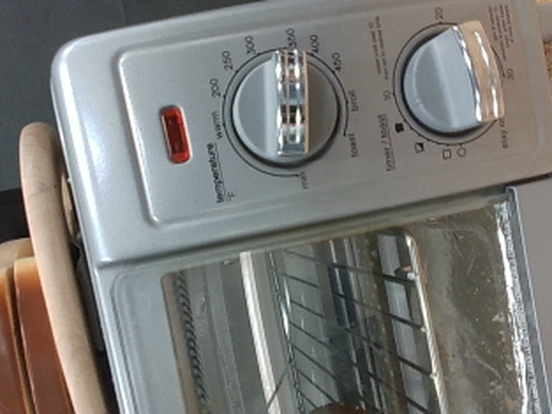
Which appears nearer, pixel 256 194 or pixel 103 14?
pixel 256 194

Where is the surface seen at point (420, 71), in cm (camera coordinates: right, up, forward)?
(5.0, 4.7, 18.7)

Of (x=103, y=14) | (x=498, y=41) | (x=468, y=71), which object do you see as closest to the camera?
(x=468, y=71)

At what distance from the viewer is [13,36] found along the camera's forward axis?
48.1cm

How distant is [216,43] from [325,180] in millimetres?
60

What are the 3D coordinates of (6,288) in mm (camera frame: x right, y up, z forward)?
(-114, -34, 231)

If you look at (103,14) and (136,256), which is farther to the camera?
(103,14)

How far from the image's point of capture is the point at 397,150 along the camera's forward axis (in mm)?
191

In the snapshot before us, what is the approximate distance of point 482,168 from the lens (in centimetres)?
19.8

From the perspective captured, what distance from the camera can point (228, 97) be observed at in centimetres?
18.4

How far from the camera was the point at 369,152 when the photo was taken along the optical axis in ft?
0.623

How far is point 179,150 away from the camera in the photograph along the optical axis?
0.606ft

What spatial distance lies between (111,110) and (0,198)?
15.5 centimetres

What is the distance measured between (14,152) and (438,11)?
0.407m

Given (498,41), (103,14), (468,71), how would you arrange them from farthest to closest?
(103,14) > (498,41) > (468,71)

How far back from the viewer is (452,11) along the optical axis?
0.194 metres

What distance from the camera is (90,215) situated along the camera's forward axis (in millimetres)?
189

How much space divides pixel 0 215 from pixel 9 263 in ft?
0.229

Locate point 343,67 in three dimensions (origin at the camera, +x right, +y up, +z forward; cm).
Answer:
(2.3, 4.8, 18.7)

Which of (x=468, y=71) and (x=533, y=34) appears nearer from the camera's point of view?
(x=468, y=71)

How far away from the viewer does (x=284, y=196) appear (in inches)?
7.39

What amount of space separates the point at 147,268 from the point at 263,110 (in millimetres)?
70

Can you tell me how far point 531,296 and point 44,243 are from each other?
190 millimetres
